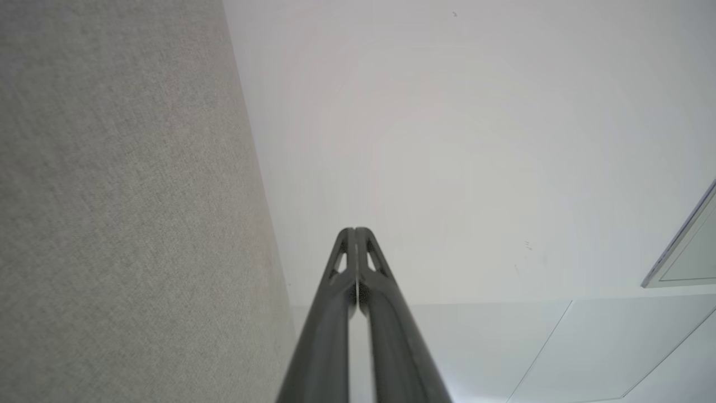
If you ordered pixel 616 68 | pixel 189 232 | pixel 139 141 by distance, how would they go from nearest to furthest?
pixel 139 141 < pixel 189 232 < pixel 616 68

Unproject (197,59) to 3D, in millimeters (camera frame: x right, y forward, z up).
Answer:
(-145, 238, 138)

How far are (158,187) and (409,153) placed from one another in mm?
465

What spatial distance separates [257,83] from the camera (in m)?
0.522

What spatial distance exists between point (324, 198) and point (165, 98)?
1.485 ft

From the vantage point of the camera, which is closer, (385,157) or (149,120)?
(149,120)

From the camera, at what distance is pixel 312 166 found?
605 mm

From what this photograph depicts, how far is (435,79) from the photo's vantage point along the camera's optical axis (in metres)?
0.498

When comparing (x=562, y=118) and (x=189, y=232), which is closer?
(x=189, y=232)

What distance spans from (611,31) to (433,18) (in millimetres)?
296

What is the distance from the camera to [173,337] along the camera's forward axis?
198 millimetres

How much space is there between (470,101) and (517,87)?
8.3cm

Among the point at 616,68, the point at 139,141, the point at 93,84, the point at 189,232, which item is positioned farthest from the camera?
the point at 616,68

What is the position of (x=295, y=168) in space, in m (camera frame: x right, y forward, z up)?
(-0.144, 0.610, 0.102)

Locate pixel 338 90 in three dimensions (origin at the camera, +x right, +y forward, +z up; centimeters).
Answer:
(-4.1, 52.9, 24.1)

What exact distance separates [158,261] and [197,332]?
7.9cm

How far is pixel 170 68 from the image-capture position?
0.201m

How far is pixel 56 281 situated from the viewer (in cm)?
12.2

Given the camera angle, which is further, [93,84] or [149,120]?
[149,120]

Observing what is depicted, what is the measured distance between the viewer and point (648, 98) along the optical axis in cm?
47.2

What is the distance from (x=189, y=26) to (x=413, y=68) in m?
0.378

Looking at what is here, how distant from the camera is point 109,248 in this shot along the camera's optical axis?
15.0 cm

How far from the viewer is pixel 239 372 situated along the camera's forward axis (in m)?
0.300
